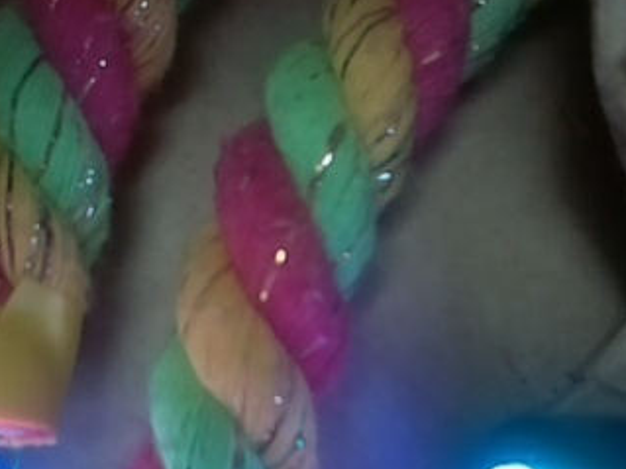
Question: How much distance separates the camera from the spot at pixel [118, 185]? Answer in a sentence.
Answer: Along the camera's viewing axis, the spot at pixel [118, 185] is 71 millimetres out.

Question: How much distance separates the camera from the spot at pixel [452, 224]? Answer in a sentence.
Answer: Measured from the camera, the spot at pixel [452, 224] is 79 millimetres away.

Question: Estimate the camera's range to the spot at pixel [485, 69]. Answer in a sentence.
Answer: Seen from the camera, the spot at pixel [485, 69] lies at a depth of 82 millimetres.

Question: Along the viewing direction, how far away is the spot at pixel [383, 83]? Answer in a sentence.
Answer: The depth of the spot at pixel [383, 83] is 66 millimetres.

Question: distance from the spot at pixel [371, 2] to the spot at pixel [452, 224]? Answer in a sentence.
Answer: A straight line from the spot at pixel [371, 2] to the spot at pixel [452, 224] would be 27 millimetres long.

